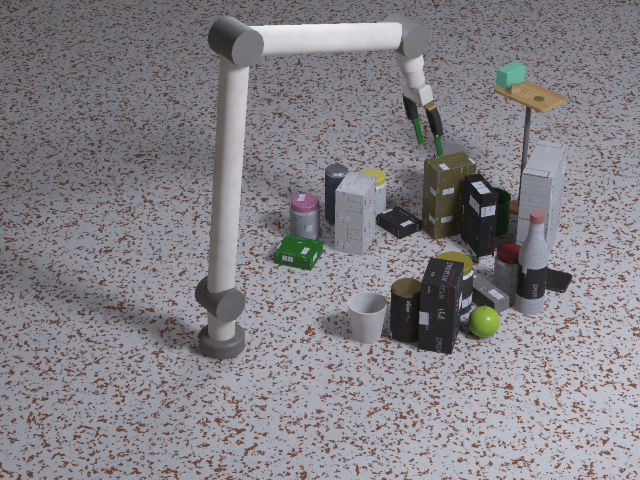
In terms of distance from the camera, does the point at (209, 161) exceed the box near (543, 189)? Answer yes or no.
yes
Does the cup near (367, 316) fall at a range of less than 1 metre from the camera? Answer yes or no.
no
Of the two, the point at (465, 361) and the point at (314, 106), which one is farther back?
the point at (314, 106)
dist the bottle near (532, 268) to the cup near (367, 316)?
0.36 metres
